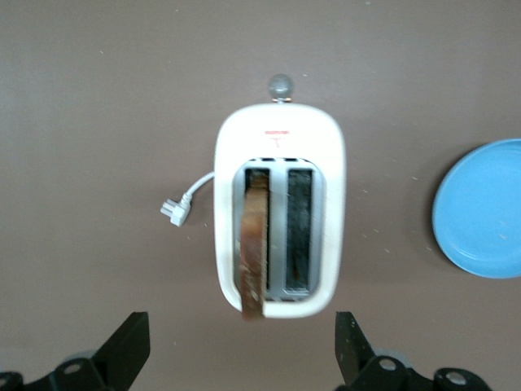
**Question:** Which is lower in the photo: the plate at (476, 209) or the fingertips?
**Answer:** The fingertips.

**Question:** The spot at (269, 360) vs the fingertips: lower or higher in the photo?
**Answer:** Lower.

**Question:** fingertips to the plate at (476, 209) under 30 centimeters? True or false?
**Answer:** False.

